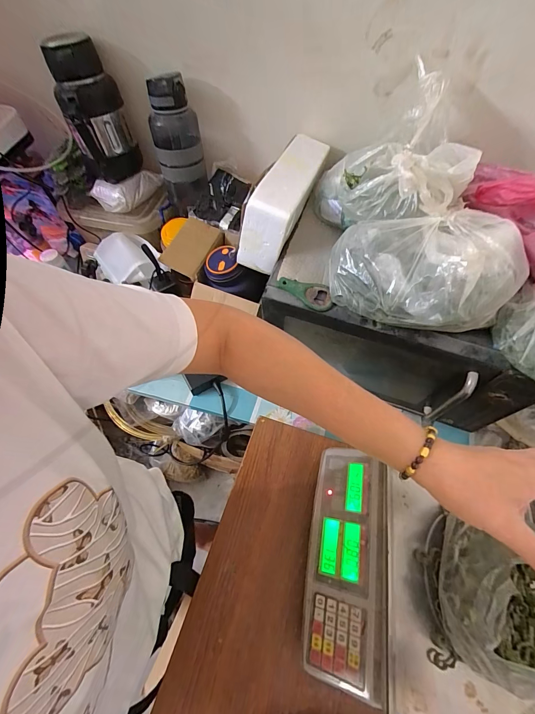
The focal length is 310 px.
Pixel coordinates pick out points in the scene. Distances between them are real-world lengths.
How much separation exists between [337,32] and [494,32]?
23.0cm

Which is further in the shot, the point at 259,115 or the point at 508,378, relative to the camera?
the point at 259,115

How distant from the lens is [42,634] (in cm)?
18.9

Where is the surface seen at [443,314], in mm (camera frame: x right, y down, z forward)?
(221, -53, 394)

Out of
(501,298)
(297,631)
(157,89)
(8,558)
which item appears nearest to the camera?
(8,558)

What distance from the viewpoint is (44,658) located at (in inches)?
7.44

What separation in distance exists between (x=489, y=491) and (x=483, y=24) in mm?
644

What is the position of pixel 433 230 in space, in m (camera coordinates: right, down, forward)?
(0.216, -0.164, 0.409)

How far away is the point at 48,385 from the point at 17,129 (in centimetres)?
87.2

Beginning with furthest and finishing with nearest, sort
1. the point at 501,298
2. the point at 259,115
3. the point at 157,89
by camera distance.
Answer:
the point at 259,115, the point at 157,89, the point at 501,298

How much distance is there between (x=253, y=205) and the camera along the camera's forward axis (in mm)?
478

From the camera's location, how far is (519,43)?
0.470 metres

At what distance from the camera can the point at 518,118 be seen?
0.545 m

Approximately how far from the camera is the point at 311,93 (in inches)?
24.83

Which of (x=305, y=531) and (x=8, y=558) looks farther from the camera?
(x=305, y=531)

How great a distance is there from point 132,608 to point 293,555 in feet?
0.873

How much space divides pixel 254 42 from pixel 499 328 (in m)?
0.595

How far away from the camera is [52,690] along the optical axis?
19.3cm

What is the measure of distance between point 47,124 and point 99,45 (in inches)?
10.43

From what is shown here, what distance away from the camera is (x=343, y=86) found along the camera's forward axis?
23.61 inches

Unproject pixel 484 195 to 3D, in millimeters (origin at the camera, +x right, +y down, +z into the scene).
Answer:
(308, -229, 446)

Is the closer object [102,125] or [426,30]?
[426,30]

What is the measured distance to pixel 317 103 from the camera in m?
0.648
